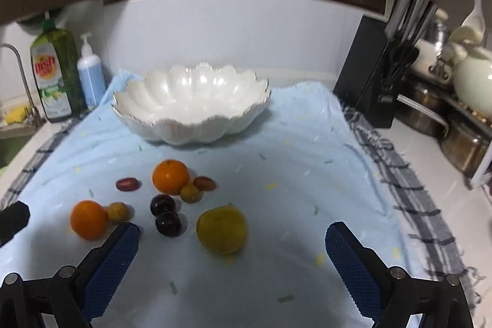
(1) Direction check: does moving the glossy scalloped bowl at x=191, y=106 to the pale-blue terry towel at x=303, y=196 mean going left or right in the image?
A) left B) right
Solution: B
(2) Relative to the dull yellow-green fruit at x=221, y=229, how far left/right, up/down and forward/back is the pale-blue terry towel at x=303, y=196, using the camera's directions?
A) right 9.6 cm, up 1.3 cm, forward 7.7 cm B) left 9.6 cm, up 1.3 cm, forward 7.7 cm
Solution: A
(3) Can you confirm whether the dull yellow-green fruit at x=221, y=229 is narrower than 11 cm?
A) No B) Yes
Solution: B
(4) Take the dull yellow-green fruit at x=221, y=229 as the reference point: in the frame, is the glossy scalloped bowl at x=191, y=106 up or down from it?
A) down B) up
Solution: B
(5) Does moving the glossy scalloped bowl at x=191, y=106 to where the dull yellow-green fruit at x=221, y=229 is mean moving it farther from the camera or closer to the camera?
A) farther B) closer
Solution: B
